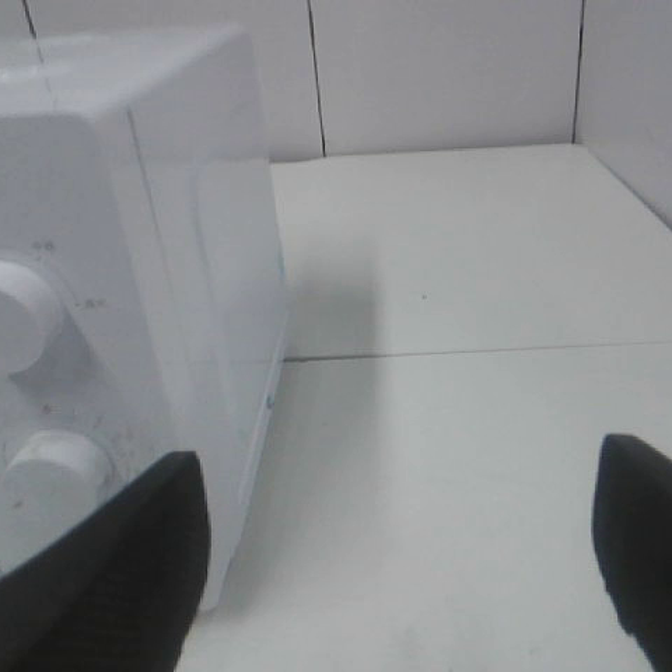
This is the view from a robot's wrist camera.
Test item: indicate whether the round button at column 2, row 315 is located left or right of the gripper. Left.
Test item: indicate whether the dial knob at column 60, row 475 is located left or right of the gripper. Left.
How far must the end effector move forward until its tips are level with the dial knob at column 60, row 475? 129 mm.
